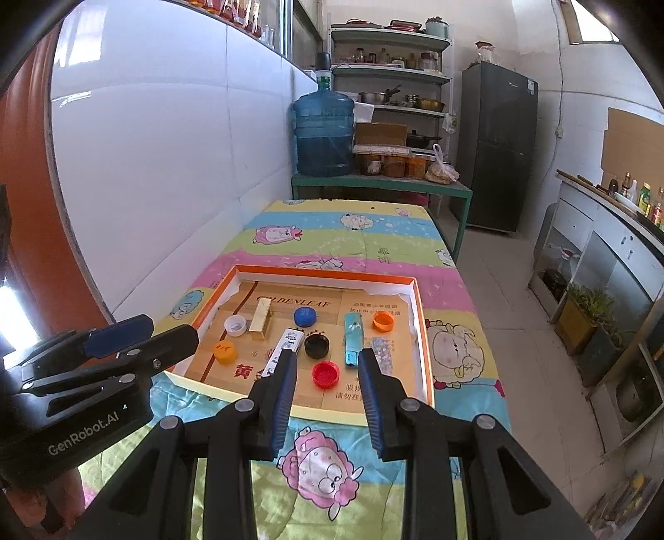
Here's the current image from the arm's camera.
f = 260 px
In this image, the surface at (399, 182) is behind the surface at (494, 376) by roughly 72.1 centimeters.
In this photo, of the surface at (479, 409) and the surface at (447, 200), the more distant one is the surface at (447, 200).
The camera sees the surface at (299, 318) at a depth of 33.7 centimeters.
